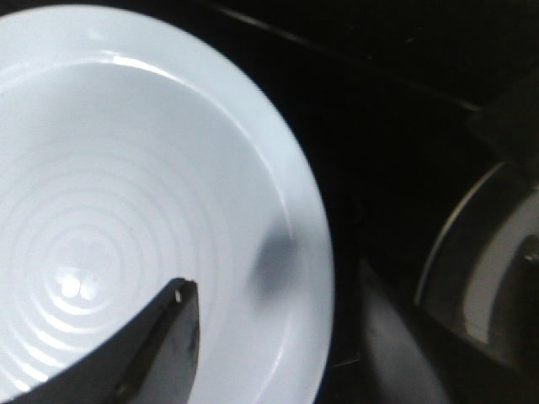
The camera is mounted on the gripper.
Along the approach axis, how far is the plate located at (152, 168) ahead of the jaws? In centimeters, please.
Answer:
4.5 centimeters from the fingertips.
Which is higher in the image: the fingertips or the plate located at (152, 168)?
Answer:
In the image, the plate located at (152, 168) appears higher than the fingertips.
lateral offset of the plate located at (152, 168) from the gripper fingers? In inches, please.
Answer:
My estimate is 1.8 inches to the left.
